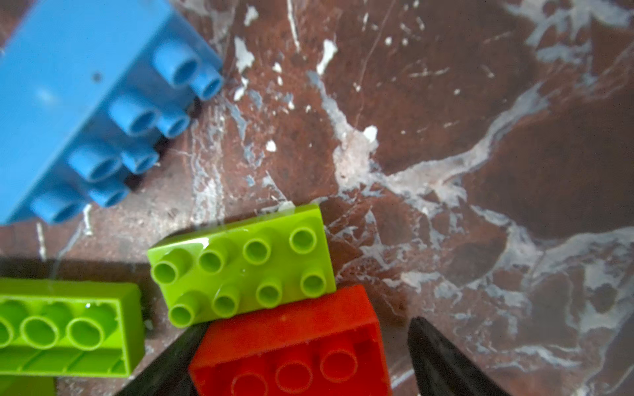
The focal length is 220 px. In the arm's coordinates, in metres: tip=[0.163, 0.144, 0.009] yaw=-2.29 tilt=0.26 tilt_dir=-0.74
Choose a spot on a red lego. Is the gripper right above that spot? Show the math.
Red lego: pixel (307, 348)
Spot straight below the gripper: (305, 327)
Offset right in the picture ≈ 0.000 m
Offset up in the picture ≈ 0.006 m (measured in the arm's xy plane; from this camera angle, the point appears below the landing spot)
Picture right, in the arm's axes = (cos(yaw), sin(yaw)) = (cos(-2.29), sin(-2.29)) = (-0.659, -0.752)
Picture up, in the arm's axes = (-sin(yaw), cos(yaw)) = (0.752, -0.659)
Move = offset right * picture right + offset up * picture up = 0.000 * (-0.659, -0.752) + 0.006 * (0.752, -0.659) = (0.005, -0.004) m
Goal = tip + move = (0.163, 0.144) + (0.005, -0.004) = (0.168, 0.140) m
Distance to move = sqrt(0.005^2 + (-0.004)^2) = 0.006 m
Lined up (within 0.02 m)? 0.006 < 0.02, so yes
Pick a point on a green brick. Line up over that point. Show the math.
Green brick: pixel (252, 264)
Spot straight below the gripper: (305, 327)
Offset right in the picture ≈ -0.019 m
Offset up in the picture ≈ 0.030 m
Picture right, in the arm's axes = (cos(yaw), sin(yaw)) = (cos(-2.29), sin(-2.29)) = (-0.659, -0.752)
Picture up, in the arm's axes = (-sin(yaw), cos(yaw)) = (0.752, -0.659)
Move = offset right * picture right + offset up * picture up = -0.019 * (-0.659, -0.752) + 0.030 * (0.752, -0.659) = (0.035, -0.005) m
Goal = tip + move = (0.163, 0.144) + (0.035, -0.005) = (0.198, 0.139) m
Distance to move = sqrt(0.035^2 + (-0.005)^2) = 0.035 m
Already lined up (within 0.02 m)? 0.035 >= 0.02, so no
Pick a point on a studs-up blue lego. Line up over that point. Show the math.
Studs-up blue lego: pixel (106, 68)
Spot straight below the gripper: (305, 327)
Offset right in the picture ≈ -0.043 m
Offset up in the picture ≈ 0.084 m
Picture right, in the arm's axes = (cos(yaw), sin(yaw)) = (cos(-2.29), sin(-2.29)) = (-0.659, -0.752)
Picture up, in the arm's axes = (-sin(yaw), cos(yaw)) = (0.752, -0.659)
Move = offset right * picture right + offset up * picture up = -0.043 * (-0.659, -0.752) + 0.084 * (0.752, -0.659) = (0.092, -0.023) m
Goal = tip + move = (0.163, 0.144) + (0.092, -0.023) = (0.255, 0.121) m
Distance to move = sqrt(0.092^2 + (-0.023)^2) = 0.095 m
Already lined up (within 0.02 m)? 0.095 >= 0.02, so no
